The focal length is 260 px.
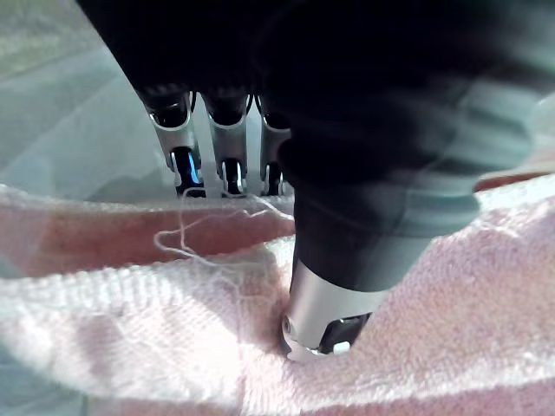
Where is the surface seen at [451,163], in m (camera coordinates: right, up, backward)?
(0.035, 0.011, -0.056)

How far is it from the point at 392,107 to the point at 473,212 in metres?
0.040

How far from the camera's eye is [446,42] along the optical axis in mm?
43

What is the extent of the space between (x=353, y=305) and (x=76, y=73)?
7.55 inches

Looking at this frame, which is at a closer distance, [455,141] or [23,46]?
[455,141]

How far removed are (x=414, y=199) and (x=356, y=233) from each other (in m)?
0.015

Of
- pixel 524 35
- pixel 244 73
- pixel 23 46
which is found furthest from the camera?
pixel 23 46

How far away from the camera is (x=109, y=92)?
0.152 meters

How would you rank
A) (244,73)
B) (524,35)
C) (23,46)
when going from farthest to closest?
(23,46), (244,73), (524,35)

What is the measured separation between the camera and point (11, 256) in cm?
11.2

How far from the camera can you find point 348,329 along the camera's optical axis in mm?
77

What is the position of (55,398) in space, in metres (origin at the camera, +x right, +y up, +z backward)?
(-0.099, -0.078, -0.109)

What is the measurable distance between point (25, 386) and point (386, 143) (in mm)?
172

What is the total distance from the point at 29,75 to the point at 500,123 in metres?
0.218

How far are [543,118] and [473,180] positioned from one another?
10.6 cm

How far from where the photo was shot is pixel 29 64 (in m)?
0.144

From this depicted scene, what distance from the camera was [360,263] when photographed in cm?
7.2

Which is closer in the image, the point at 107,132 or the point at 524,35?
the point at 524,35

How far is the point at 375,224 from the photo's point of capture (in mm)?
62

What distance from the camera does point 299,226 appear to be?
75mm

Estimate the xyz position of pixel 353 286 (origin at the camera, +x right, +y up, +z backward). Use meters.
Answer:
(0.020, -0.020, -0.075)

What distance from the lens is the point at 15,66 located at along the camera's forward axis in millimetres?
143

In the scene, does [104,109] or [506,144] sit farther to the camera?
[104,109]
